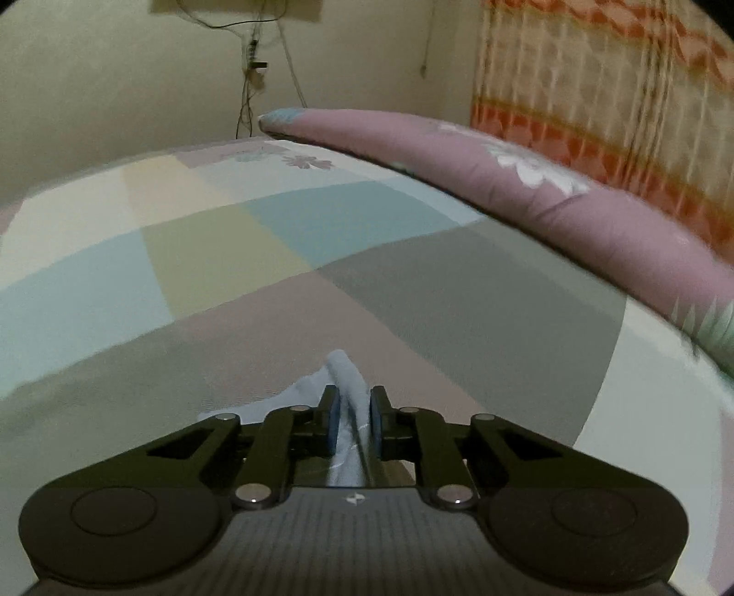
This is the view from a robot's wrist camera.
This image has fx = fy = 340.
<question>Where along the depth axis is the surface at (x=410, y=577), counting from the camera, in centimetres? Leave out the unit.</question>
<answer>3.7</answer>
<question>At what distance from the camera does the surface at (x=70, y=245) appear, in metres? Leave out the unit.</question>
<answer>0.277</answer>
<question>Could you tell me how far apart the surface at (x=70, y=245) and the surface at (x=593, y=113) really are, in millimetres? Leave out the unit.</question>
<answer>2175</answer>
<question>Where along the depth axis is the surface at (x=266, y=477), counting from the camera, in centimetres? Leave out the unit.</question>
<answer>6.4</answer>
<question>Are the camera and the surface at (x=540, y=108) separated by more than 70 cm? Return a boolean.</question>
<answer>true</answer>
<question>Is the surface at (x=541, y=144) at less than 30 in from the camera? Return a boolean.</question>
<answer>false</answer>
